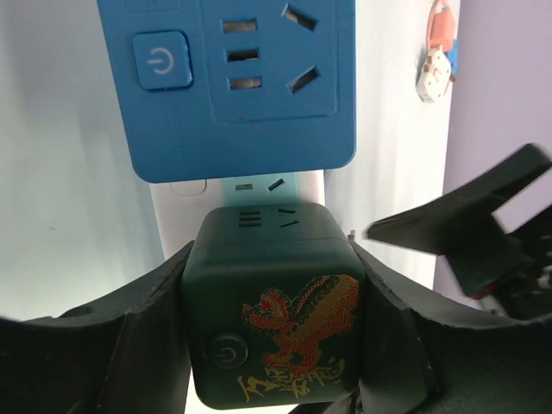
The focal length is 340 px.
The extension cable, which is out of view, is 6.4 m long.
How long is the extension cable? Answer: 6.4 m
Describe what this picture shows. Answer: A gripper's dark jaws are around a dark green cube socket with a dragon design, with a blue power socket and a paler strip behind it on a light surface.
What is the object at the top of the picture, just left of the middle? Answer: A blue power socket
Depth estimate for pixel 337,374, please. In inches, please. Answer: Depth: 4.0 inches.
Relative to the camera, is the dark green cube plug seen at 273,302 nearer than pixel 56,316? Answer: yes
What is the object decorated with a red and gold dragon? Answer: A dark green cube socket
